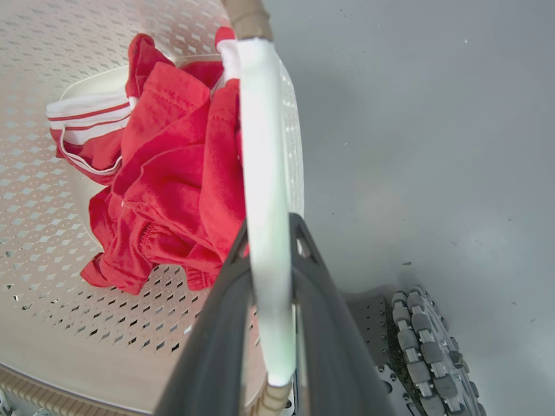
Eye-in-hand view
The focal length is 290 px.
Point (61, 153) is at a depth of 11.4 in.
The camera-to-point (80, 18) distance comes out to 7.9 in.
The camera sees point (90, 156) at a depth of 10.7 in.
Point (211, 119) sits 5.7 in from the camera.
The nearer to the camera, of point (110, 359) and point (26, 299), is point (110, 359).
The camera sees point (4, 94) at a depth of 9.2 in.
